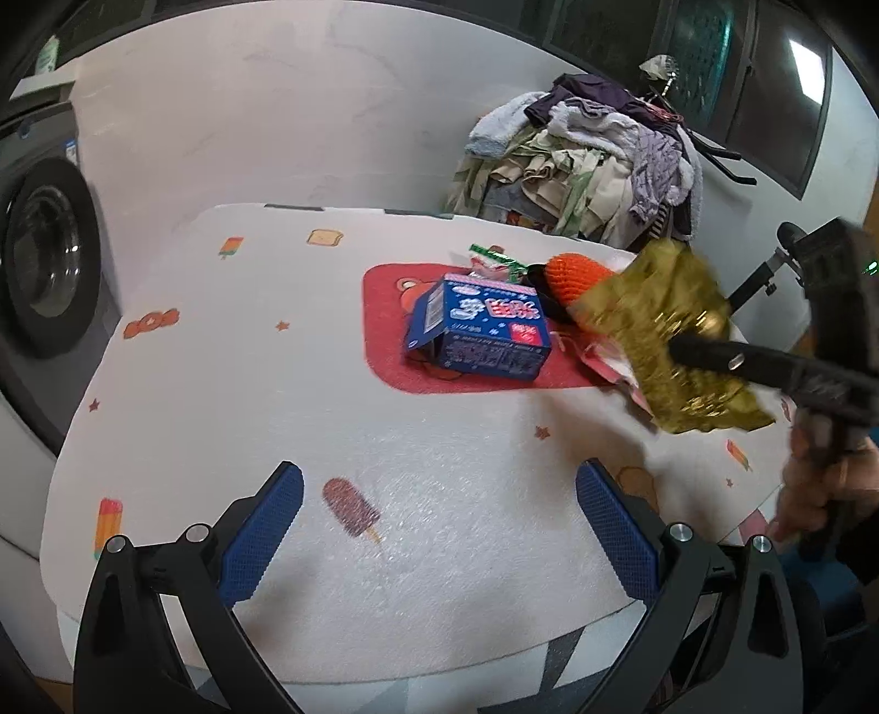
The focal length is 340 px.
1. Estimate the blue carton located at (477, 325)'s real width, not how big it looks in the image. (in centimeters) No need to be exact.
About 11 cm, judging by the image.
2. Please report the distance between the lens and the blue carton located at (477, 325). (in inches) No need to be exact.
About 9 in.
